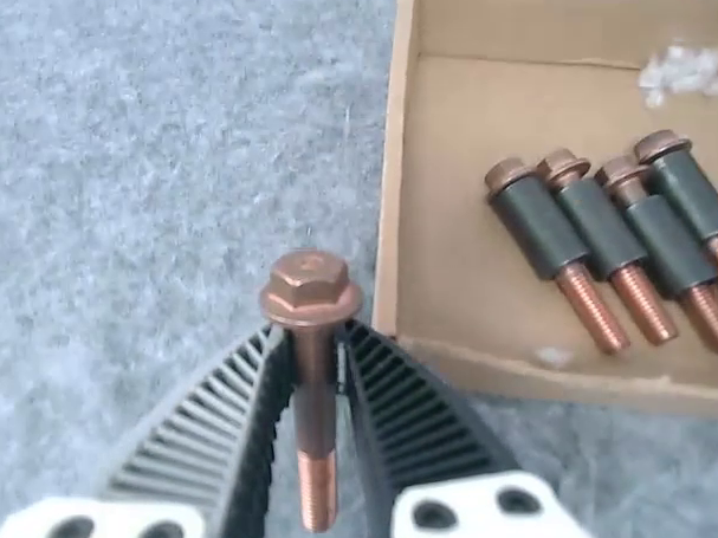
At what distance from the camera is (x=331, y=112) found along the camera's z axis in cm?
22.8

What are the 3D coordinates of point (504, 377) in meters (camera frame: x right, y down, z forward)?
(0.040, 0.030, 0.146)

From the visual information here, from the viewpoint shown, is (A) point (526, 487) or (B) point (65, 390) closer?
(A) point (526, 487)

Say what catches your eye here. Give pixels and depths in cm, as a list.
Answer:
- copper bolt [315,387]: 11.7 cm
- cardboard box [393,162]: 16.3 cm

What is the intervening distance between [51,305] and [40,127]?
0.084 meters

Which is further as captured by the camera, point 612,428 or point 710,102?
point 710,102

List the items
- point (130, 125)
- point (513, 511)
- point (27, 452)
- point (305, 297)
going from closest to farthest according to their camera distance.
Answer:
point (513, 511)
point (305, 297)
point (27, 452)
point (130, 125)

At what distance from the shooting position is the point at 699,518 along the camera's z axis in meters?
0.159

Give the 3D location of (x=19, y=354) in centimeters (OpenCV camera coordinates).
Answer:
(-11.3, 2.8, 17.8)

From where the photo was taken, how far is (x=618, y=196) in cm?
19.5

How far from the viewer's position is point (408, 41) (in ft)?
0.615

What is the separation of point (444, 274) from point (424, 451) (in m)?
0.109

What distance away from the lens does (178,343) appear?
0.181m

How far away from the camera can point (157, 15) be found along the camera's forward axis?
9.93 inches

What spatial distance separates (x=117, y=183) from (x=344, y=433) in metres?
0.131

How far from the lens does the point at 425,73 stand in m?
0.235

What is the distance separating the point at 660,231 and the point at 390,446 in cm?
14.4

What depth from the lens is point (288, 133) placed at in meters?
0.223
